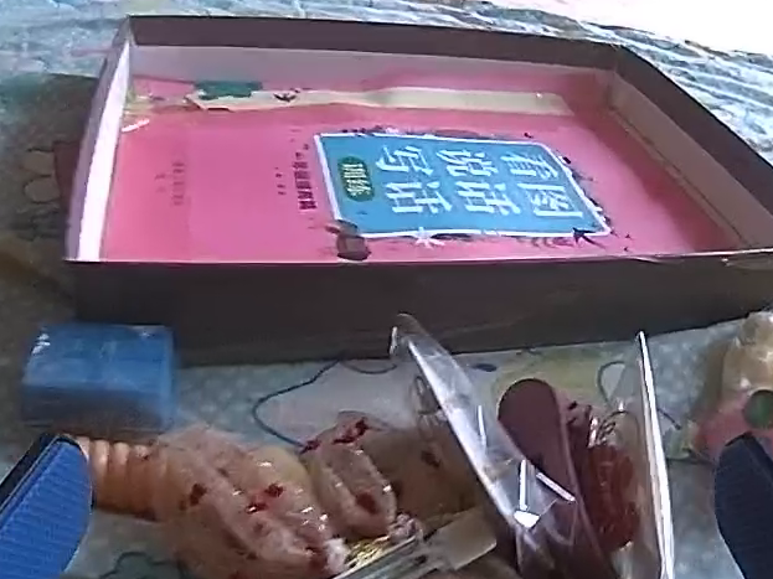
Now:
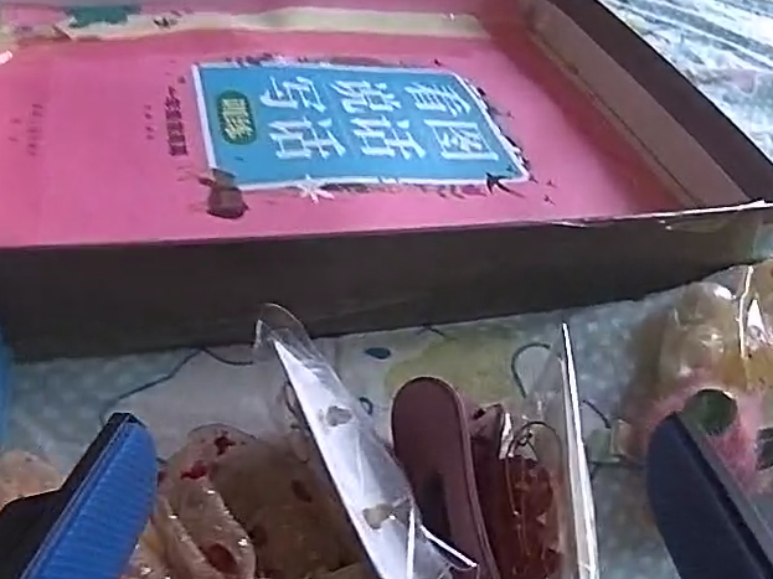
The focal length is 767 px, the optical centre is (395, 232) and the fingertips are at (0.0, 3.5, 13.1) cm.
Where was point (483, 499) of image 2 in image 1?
[577, 474]
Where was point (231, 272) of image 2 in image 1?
[368, 292]
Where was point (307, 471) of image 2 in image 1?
[435, 444]
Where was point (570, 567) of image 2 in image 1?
[648, 527]
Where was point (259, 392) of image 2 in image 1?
[391, 393]
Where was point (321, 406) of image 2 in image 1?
[449, 391]
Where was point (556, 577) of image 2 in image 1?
[637, 535]
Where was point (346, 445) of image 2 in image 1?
[470, 420]
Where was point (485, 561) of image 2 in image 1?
[581, 515]
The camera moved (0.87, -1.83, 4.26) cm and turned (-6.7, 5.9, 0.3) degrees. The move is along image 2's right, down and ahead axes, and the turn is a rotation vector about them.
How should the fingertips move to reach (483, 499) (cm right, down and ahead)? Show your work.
In image 1: (577, 474)
Lens distortion: noticeable, but triangulation still works here
Corrected for the turn = (577, 474) rotated by (6.7, -5.9, -0.3) degrees = (492, 374)
Parallax in y = 374 - 499 = -125 px
Pixels from centre = 374 - 232 = 142 px
Depth = (focal length · move down - pixels from centre · move ahead) / parallax = (767 · (-1.83) - 142 · 4.26) / (-125) = (-1403.61 - 604.92) / (-125) = -2008.53 / (-125) = 16.1 cm
Right of the camera ≈ 1.9 cm
Down from the camera ≈ 5.8 cm
From the fingertips = (right, down, depth) - fingertips = (1.9, 5.8, 16.1) - (0.0, 3.5, 13.1) = (1.9, 2.3, 3.0) cm
Would the fingertips close on that exact spot? no
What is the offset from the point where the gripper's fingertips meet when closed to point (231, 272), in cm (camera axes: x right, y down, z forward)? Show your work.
In image 1: (368, 292)
Lens distortion: small
Corrected for the turn = (368, 292) rotated by (6.7, -5.9, -0.3) degrees = (288, 203)
Parallax in y = 203 - 272 = -69 px
Pixels from centre = 203 - 232 = -29 px
Depth = (focal length · move down - pixels from centre · move ahead) / parallax = (767 · (-1.83) - (-29) · 4.26) / (-69) = (-1403.61 - (-123.54)) / (-69) = -1280.07 / (-69) = 18.6 cm
Right of the camera = (x - centre x) · depth / focal length = (231 - 395) · 18.6 / 767 = -4.0 cm
Down from the camera = (y - centre y) · depth / focal length = (272 - 232) · 18.6 / 767 = 1.0 cm
From the fingertips = (right, down, depth) - fingertips = (-4.0, 1.0, 18.6) - (0.0, 3.5, 13.1) = (-4.0, -2.5, 5.5) cm
Would the fingertips close on that exact spot? no
